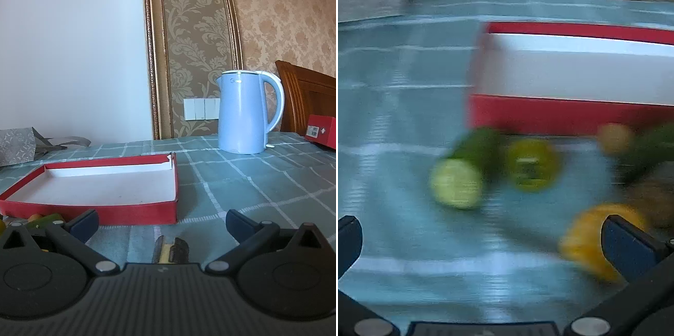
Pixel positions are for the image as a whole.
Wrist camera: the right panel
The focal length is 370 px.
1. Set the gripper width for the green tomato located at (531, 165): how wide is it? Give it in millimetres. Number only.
37
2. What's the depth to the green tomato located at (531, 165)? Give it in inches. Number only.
8.8
